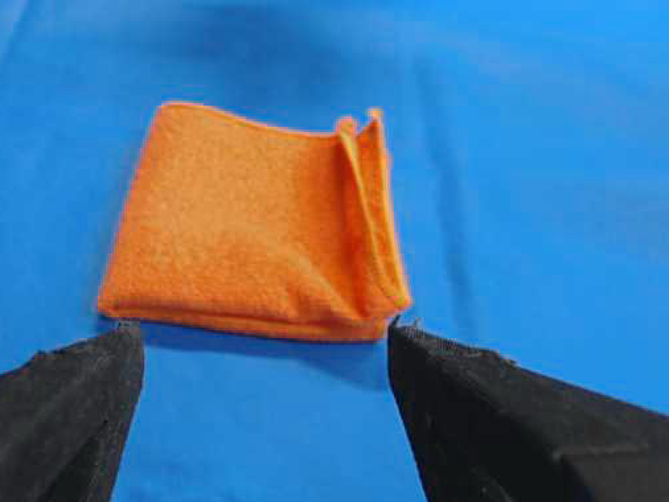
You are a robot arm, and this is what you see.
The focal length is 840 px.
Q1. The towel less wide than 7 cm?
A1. No

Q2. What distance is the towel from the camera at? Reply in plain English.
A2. Relative to the camera, the towel sits at a depth of 43.2 cm.

